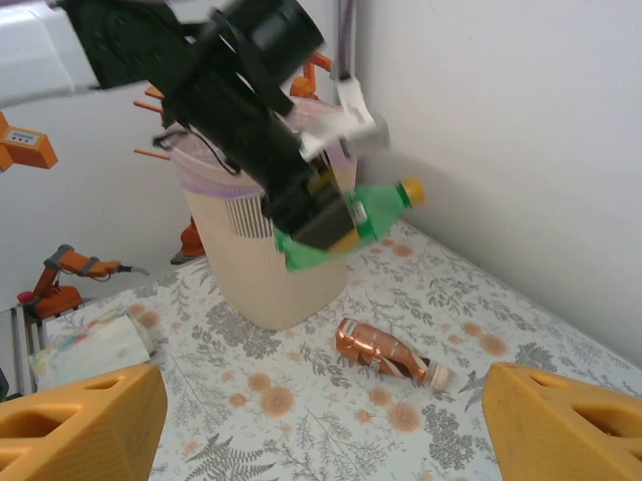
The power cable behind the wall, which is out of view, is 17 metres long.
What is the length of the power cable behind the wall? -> The power cable behind the wall is 17 metres long.
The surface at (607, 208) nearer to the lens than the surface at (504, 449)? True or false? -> False
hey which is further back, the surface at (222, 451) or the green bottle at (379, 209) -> The surface at (222, 451)
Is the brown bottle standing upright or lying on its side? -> The brown bottle is lying on its side.
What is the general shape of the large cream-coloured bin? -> A roughly cylindrical container, tapering towards the base
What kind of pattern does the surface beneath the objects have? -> The surface is pale and has a botanical pattern of plants and flowers.
